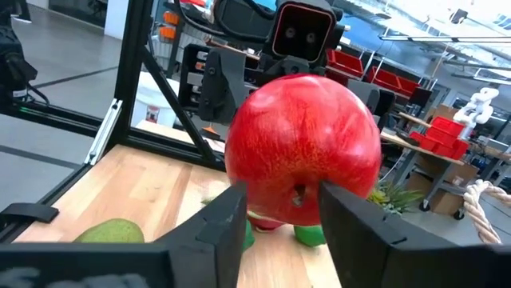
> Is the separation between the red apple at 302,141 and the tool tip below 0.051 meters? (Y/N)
Y.
